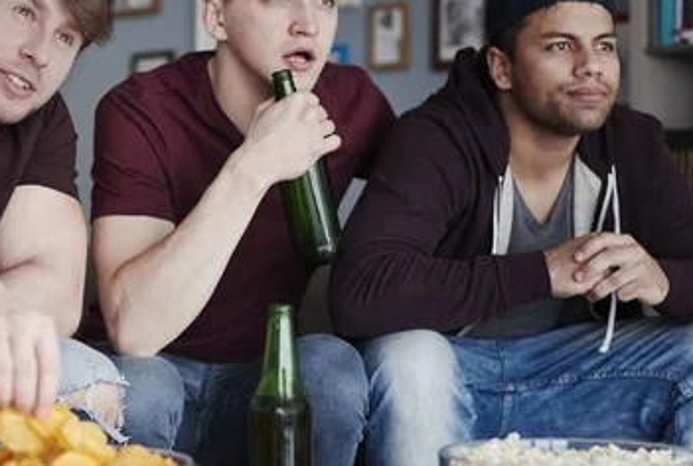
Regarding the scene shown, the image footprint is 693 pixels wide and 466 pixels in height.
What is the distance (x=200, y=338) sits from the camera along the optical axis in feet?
7.34

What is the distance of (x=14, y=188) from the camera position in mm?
2015

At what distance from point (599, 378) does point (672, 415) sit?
126 mm

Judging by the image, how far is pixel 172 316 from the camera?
204cm

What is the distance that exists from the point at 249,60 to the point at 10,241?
532mm

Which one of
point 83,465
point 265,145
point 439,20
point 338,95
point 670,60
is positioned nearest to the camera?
point 83,465

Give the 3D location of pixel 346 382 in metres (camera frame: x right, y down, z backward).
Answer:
(0.00, 0.21, -1.99)

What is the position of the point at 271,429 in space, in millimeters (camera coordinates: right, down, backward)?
(-76, 199, -1417)

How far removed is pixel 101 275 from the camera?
2132 mm

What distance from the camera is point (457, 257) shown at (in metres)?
2.36

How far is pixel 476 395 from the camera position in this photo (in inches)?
86.7

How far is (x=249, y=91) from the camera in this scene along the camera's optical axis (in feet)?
7.64

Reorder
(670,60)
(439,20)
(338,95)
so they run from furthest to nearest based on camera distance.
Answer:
(439,20) > (670,60) > (338,95)

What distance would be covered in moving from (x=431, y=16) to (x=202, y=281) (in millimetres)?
2453

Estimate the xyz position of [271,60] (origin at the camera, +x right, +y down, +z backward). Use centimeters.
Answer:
(-12, -28, -228)

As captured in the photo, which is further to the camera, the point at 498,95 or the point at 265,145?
the point at 498,95

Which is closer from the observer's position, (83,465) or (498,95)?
(83,465)

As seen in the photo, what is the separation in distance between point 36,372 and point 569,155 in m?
1.47

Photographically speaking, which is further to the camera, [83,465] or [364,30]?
[364,30]

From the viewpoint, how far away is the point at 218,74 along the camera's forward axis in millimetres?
2359

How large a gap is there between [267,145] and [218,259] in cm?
18

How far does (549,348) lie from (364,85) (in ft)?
1.86

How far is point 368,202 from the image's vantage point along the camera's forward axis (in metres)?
2.25
